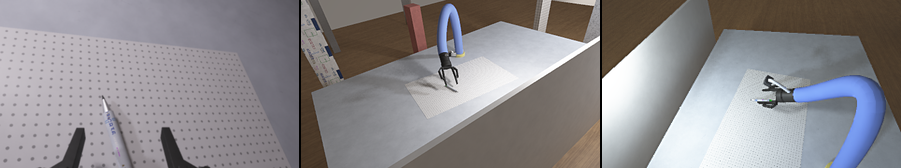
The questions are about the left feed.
Q: teleop check: sideways distance from claw to the marker? Answer in centimeters.
A: 0.3 cm to the left
Q: How far in front of the tool tip does the marker sit along the gripper's pointing direction, ignoring sideways offset? Answer in centimeters.
A: Roughly 0.6 cm
Q: how much up/down does the arm need to go, in the gripper frame, to face the marker straight on
Answer in centimeters.
A: 2.8 cm down
